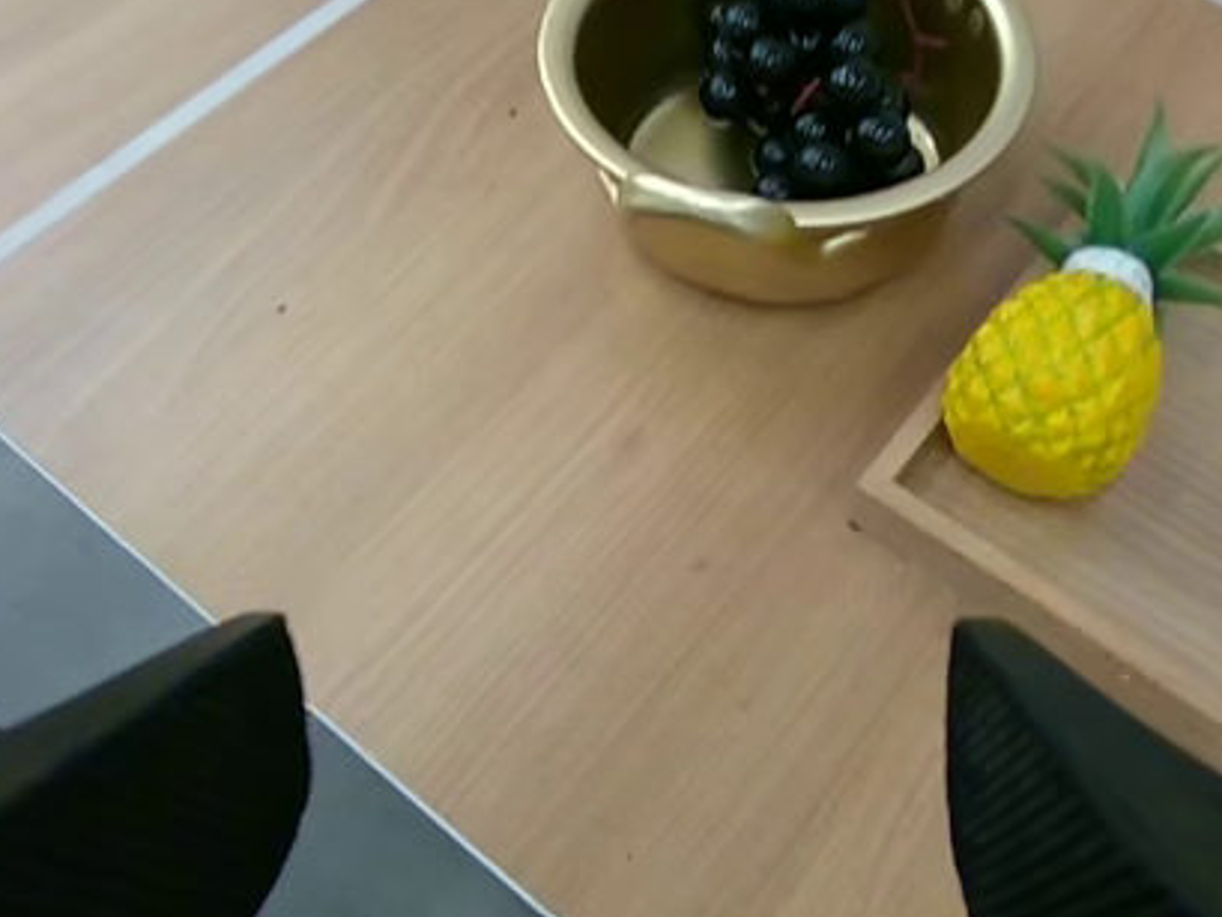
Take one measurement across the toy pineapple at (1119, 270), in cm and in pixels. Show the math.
Physical span ≈ 11.9 cm
Edges: (988, 472), (1200, 147)
Apparent span = √((1200 − 988)² + (472 − 147)²) = 388 px
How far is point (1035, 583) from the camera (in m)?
0.329
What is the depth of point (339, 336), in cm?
40.4
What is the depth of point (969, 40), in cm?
41.6
